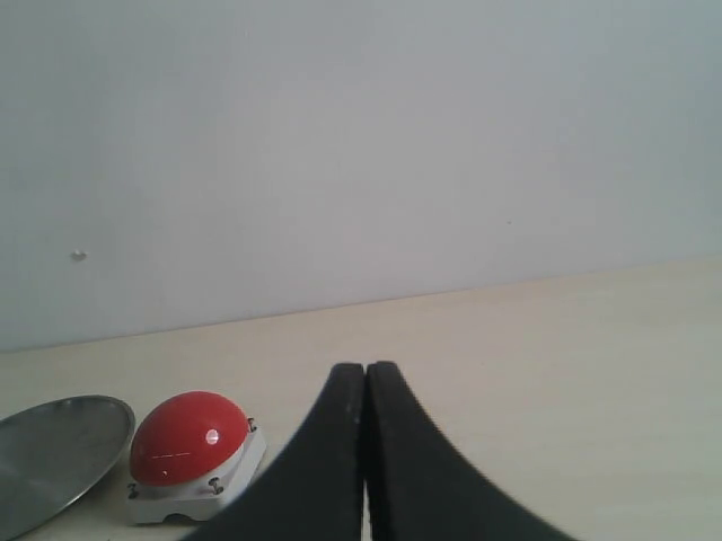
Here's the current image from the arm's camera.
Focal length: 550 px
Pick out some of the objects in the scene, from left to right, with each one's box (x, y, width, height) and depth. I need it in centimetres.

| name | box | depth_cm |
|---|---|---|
| gray metal bowl | [0, 396, 135, 145] | 52.1 |
| red dome push button | [127, 391, 139, 132] | 40.0 |

